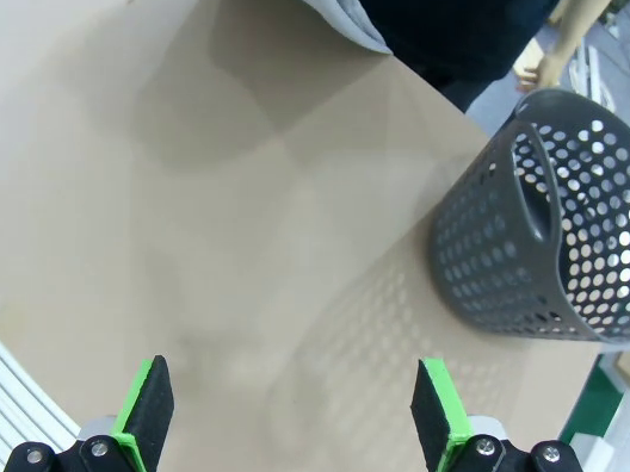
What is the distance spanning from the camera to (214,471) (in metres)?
0.384

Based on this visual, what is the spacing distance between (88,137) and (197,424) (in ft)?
1.108

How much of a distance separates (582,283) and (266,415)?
409 mm

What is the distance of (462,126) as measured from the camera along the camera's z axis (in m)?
0.562

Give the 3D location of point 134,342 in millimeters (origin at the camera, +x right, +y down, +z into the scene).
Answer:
(-180, 107, 399)

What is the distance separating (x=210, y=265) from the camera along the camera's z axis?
1.436ft

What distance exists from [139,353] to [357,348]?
22.7 centimetres

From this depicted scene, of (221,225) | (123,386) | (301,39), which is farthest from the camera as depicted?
(301,39)

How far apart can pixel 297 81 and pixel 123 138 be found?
8.78 inches

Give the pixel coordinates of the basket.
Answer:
(557, 238)

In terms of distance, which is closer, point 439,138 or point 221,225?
point 221,225

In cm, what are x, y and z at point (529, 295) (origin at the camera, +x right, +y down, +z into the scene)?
(18.1, 4.9, 33.4)

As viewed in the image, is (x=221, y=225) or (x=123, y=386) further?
(x=221, y=225)

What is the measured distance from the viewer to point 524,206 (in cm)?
30.9

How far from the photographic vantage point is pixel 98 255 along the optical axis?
0.412 m

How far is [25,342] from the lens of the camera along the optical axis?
369mm

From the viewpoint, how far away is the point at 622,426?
4.067ft

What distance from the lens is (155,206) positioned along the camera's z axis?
0.440 metres
